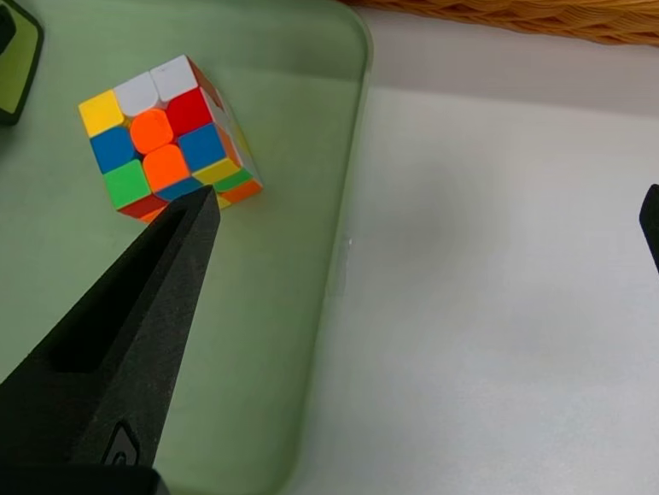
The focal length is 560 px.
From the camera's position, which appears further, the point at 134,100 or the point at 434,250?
the point at 434,250

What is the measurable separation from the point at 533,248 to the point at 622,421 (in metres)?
0.092

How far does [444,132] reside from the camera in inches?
11.41

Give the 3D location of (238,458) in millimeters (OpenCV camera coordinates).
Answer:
(-44, 103, 280)

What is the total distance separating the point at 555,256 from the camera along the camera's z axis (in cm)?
27.0

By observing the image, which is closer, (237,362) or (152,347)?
(152,347)

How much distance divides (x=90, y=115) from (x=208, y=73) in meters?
0.080

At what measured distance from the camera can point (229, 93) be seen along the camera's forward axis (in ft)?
1.021

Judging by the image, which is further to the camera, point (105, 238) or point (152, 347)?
point (105, 238)

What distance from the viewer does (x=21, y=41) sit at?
1.038 feet

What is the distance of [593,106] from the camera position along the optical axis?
27.9cm

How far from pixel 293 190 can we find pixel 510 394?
151mm

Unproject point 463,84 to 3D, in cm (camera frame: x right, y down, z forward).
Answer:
(7.3, -8.9, 29.2)

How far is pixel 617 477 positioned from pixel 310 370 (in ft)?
0.505

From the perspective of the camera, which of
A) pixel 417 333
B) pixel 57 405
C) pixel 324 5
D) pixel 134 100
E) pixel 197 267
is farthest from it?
pixel 324 5

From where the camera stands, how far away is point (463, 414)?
0.266 m

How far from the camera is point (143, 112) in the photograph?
254 millimetres

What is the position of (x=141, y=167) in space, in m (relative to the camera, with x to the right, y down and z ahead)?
(-0.082, -0.035, 0.250)

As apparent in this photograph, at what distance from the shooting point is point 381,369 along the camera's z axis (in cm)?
27.6

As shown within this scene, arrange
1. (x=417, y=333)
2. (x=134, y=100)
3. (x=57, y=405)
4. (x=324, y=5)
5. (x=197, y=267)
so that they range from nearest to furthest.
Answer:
(x=57, y=405)
(x=197, y=267)
(x=134, y=100)
(x=417, y=333)
(x=324, y=5)

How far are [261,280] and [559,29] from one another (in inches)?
8.04

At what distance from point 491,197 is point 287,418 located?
152 millimetres

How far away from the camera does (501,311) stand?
27.1 cm
